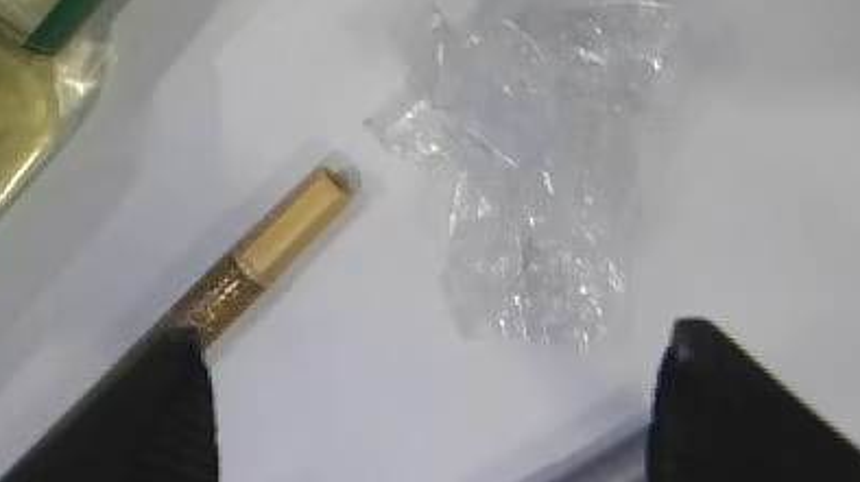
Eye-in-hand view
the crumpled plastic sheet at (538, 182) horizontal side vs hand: right
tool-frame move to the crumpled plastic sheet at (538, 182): right 3.1 cm; down 5.0 cm; forward 13.8 cm
